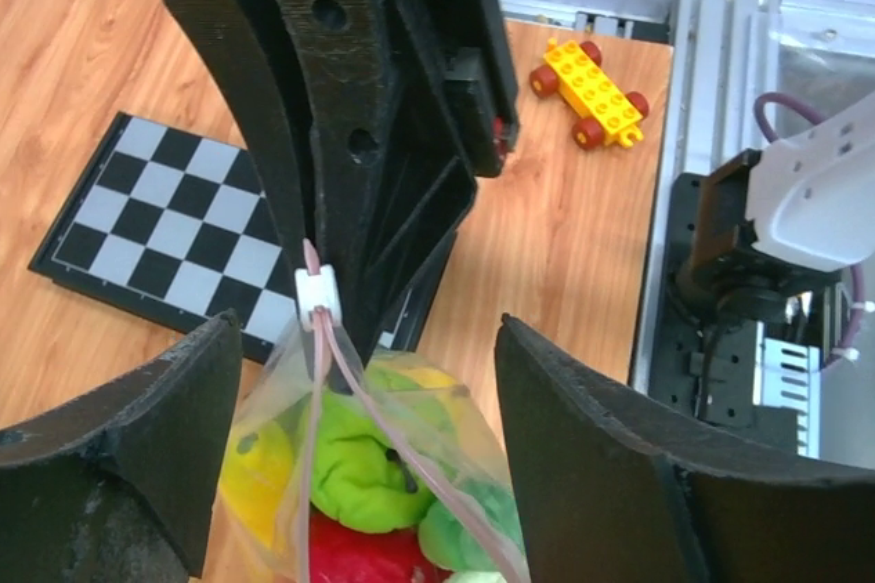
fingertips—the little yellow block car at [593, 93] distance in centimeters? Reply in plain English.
Distance from the claw tips to the little yellow block car at [593, 93] is estimated at 43.0 centimeters.
